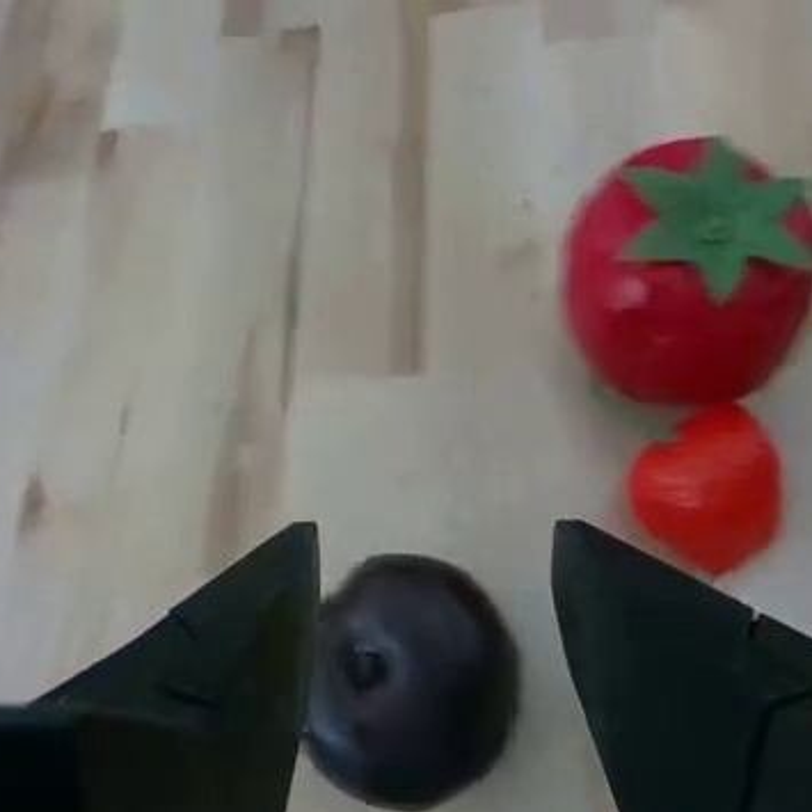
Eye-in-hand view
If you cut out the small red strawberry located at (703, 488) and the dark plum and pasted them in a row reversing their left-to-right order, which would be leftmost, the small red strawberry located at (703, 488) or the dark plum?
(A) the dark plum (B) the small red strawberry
B
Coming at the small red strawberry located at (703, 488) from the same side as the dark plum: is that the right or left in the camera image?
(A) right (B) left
B
